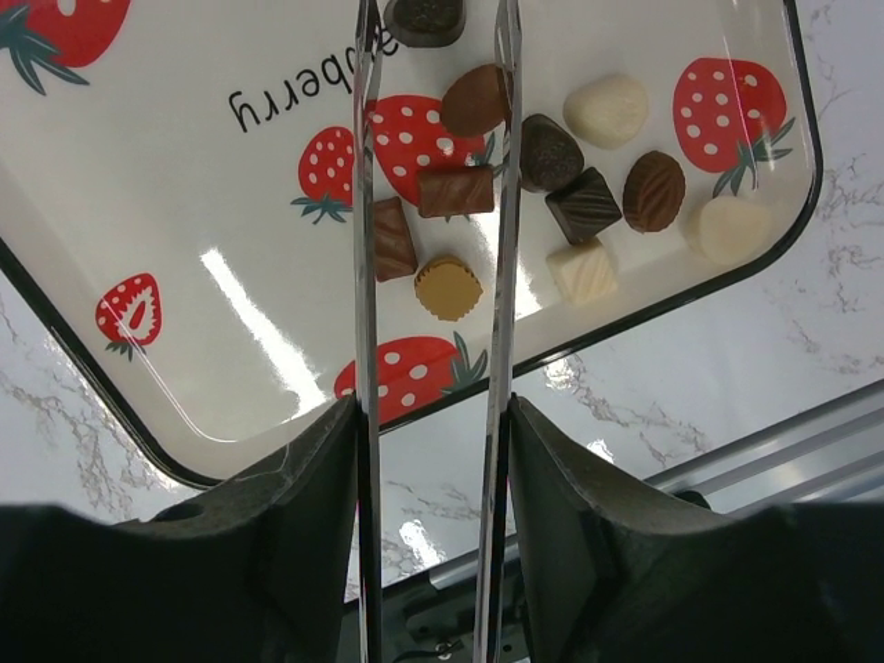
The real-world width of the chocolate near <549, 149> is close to twenty-six millimetres.
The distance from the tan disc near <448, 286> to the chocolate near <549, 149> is seventy-four millimetres.
